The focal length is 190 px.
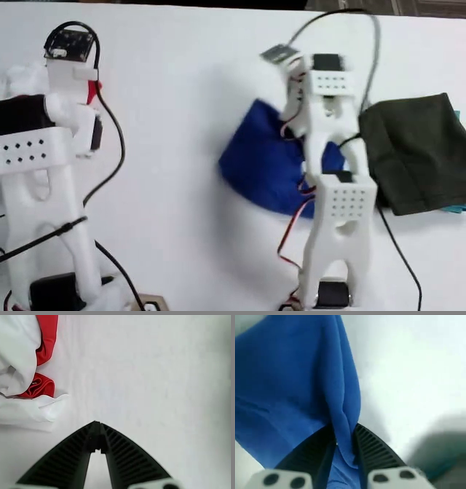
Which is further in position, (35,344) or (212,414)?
(212,414)

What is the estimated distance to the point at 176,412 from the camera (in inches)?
10.10

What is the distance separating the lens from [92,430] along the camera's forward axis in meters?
0.123

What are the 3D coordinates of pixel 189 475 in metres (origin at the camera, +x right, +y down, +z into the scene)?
(0.100, 0.099, 0.267)

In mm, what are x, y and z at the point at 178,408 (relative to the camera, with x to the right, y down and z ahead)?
(83, 9, 256)

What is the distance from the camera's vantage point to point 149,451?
265 mm

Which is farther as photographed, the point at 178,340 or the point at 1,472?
the point at 1,472

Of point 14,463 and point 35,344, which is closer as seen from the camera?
point 35,344

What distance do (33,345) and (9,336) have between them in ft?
0.084

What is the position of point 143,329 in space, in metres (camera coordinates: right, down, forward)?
(0.036, -0.091, 0.245)

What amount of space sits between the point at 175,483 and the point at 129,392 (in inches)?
7.21

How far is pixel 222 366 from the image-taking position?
246 mm

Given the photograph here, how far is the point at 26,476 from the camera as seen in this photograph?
8.4 cm

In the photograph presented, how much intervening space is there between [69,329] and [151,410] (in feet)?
0.497

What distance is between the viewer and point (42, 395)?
9.28 inches

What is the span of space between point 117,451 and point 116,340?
179 mm

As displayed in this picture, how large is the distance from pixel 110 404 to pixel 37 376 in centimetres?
10.0

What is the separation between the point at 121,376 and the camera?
0.254 metres

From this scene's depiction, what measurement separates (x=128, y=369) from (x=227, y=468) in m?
0.186

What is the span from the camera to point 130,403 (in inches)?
10.17

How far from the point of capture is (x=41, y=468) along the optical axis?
0.290 ft
